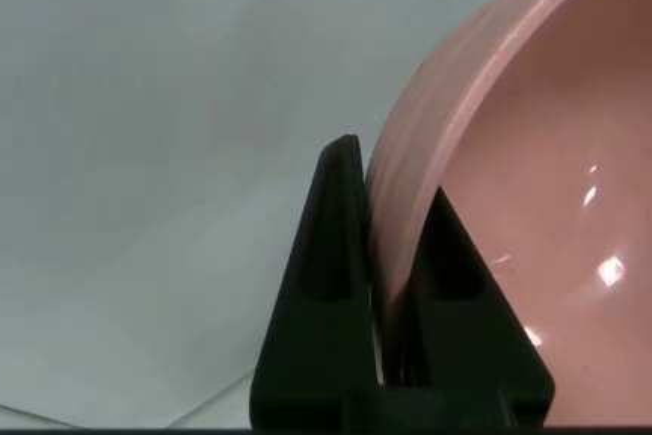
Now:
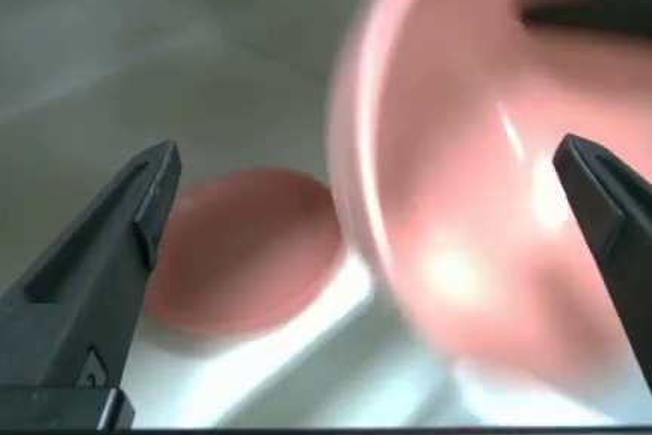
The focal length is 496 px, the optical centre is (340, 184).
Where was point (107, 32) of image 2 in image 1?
out of view
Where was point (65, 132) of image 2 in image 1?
out of view
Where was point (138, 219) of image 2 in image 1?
on the gripper
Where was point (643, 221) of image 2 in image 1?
on the gripper
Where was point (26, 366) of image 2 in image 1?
on the gripper
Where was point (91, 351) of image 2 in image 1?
on the gripper
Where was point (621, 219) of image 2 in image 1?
on the gripper
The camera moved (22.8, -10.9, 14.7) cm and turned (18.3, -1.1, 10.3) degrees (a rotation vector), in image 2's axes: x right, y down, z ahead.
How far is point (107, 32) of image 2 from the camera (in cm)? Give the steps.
Match in image 1: out of view, so can't triangulate
Depth: about 58.4 cm
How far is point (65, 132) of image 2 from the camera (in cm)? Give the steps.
Match in image 1: out of view, so can't triangulate
Depth: about 56.3 cm
